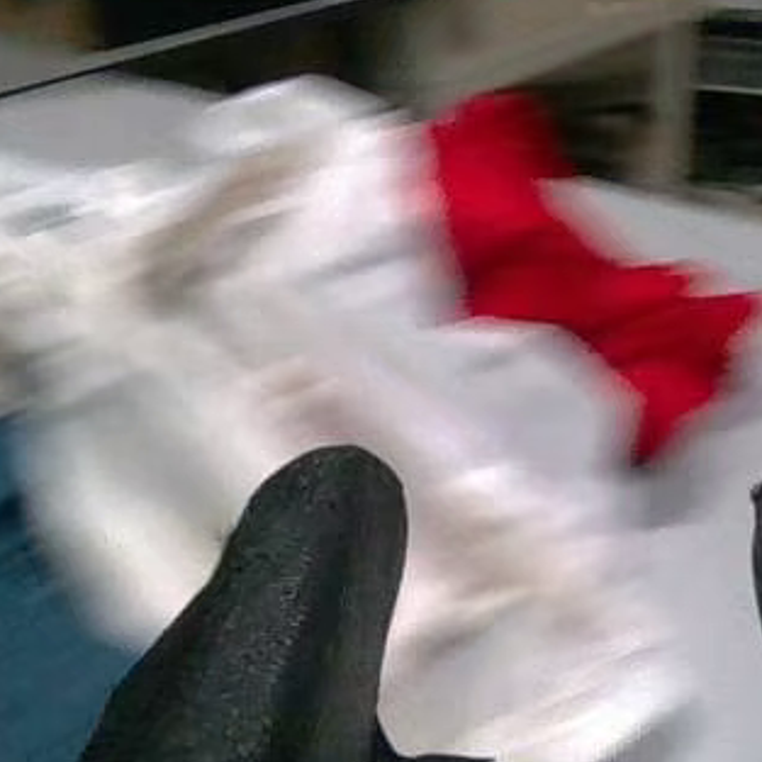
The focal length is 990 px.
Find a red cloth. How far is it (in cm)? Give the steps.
Pixel: (570, 273)
Endpoints: (423, 132), (715, 394)
Size in pixels = √((715 − 423)² + (394 − 132)²) = 392 px
True size ≈ 12.6 cm
Distance = focal length × true size / size in pixels = 990 × 12.6 / 392 = 31.8 cm
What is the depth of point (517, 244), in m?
0.29
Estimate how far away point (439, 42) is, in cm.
102.5
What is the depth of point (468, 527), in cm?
23.7
